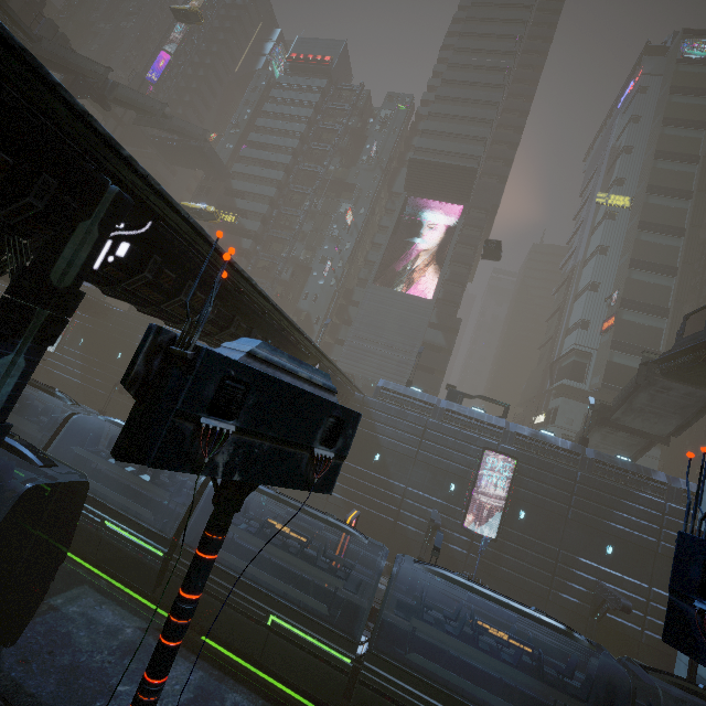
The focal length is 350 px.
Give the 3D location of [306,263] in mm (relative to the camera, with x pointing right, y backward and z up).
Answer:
(-6898, -51938, 13228)

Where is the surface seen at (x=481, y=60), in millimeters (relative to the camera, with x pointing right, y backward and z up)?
(18271, -50188, 41640)

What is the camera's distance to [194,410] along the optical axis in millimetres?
3506

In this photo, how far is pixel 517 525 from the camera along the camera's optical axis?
27.5m

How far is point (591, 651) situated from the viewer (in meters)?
24.0

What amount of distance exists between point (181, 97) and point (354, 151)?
1374 inches

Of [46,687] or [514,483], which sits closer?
[46,687]

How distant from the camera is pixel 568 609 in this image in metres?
25.4

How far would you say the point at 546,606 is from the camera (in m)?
25.9

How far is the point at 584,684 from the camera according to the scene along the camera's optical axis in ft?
38.0

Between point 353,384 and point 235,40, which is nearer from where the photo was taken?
point 353,384

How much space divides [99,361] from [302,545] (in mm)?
36406

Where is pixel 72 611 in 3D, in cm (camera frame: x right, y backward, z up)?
(-1064, -1338, -980)

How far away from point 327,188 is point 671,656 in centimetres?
6288

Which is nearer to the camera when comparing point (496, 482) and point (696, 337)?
point (696, 337)

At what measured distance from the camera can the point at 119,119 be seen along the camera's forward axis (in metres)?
54.5

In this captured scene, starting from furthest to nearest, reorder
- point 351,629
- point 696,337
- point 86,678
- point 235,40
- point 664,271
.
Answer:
point 235,40 → point 664,271 → point 696,337 → point 351,629 → point 86,678

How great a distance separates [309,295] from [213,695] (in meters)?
43.2

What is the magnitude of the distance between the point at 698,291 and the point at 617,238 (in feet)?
62.4

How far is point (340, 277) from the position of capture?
50406 millimetres

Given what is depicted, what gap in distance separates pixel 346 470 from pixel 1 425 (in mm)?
26248

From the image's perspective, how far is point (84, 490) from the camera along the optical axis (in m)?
10.8

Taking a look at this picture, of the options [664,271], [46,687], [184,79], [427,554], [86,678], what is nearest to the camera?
[46,687]
